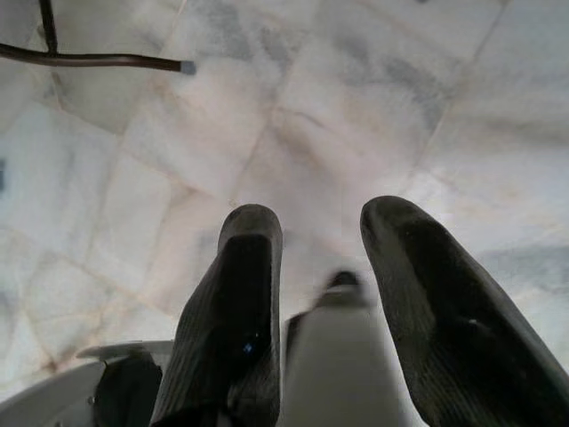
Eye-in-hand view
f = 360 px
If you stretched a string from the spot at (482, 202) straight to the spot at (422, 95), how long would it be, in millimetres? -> 205 mm
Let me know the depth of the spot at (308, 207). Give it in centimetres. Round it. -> 65 cm
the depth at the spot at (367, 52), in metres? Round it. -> 0.64 m
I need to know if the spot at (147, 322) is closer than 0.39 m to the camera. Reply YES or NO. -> NO
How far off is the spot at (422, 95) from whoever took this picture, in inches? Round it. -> 24 in
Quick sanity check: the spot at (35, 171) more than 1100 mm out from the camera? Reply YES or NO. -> NO
